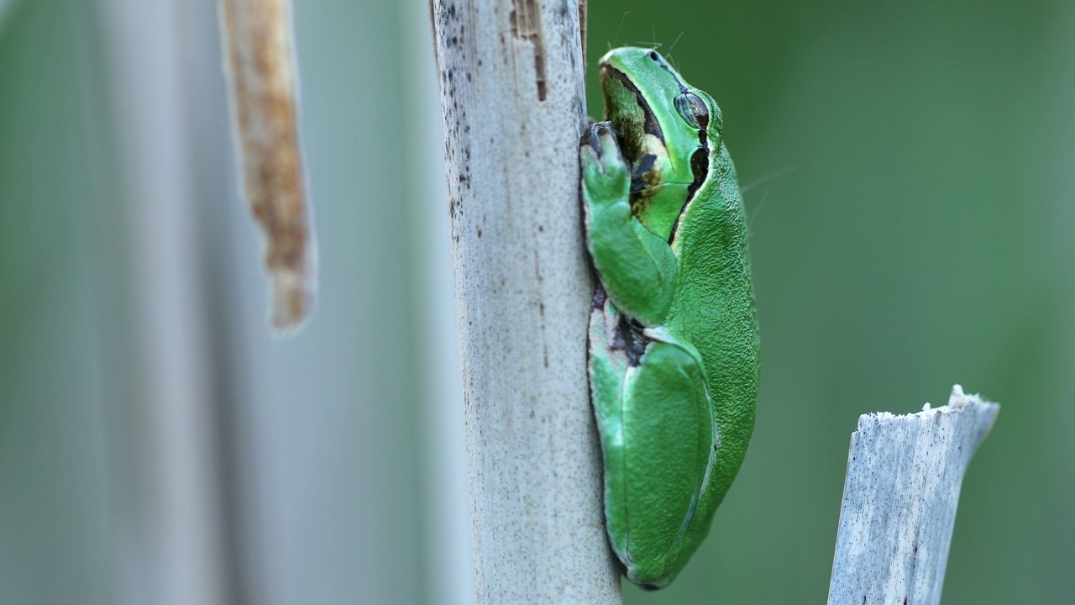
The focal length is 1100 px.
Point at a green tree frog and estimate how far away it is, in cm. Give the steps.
Location: (665, 311)
Edges: (657, 53), (674, 574)
Apparent span = sqrt((674 - 657)^2 + (574 - 53)^2) = 521 px
Real span: about 3.9 cm
Distance = focal length * real span / apparent span = 1100 * 3.9 / 521 = 8.2 cm
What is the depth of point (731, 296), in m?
0.086
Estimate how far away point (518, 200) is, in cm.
6.8
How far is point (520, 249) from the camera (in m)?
0.068
